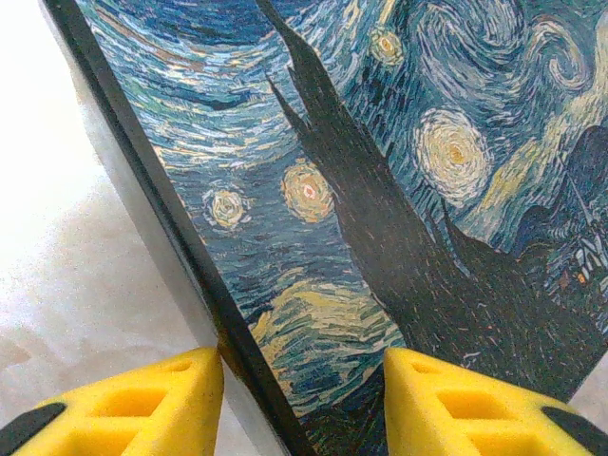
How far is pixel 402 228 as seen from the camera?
107 millimetres

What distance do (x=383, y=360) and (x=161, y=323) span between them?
9.8 centimetres

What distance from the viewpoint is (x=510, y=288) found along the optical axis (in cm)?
12.2

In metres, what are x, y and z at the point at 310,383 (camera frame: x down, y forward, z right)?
(0.036, 0.089, 0.003)

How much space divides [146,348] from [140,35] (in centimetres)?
11.5

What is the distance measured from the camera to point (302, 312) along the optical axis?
9.0 cm

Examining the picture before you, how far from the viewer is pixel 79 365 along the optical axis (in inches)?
5.48

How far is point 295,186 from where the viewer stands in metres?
0.094

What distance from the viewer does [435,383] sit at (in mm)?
73

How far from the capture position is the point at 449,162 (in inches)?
4.67

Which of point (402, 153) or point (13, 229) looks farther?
point (13, 229)

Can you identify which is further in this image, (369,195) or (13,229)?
(13,229)

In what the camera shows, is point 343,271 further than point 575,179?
No

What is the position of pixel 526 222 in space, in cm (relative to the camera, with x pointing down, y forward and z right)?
(-0.3, 13.1, 8.1)

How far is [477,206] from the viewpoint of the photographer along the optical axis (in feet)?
0.399

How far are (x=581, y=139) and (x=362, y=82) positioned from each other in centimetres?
10.9

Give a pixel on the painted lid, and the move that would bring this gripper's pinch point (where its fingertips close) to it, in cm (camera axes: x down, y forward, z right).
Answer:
(380, 190), offset (-4.6, 1.2, 2.2)

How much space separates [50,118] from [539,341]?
19.9 centimetres
